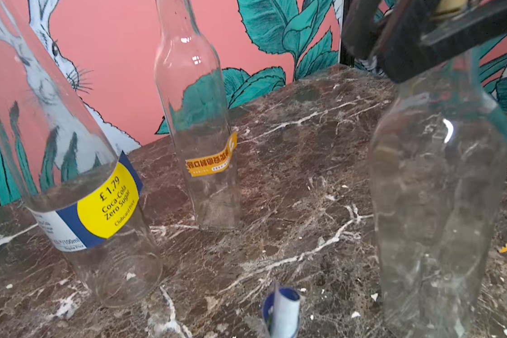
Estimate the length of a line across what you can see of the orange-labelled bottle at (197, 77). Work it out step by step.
Real size ≈ 6.0 cm
Edge pixels: (156, 88), (221, 72)
Apparent size = sqrt((221 - 156)^2 + (88 - 72)^2) = 67 px
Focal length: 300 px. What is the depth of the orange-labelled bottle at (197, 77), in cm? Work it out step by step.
Distance from the camera = focal length * real size / apparent size = 300 * 6.0 / 67 = 26.9 cm
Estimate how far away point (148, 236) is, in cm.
30.5
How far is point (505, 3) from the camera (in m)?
0.101
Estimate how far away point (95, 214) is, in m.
0.236
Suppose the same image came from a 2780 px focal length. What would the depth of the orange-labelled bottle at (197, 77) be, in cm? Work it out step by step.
Distance from the camera = focal length * real size / apparent size = 2780 * 6.0 / 67 = 249.0 cm
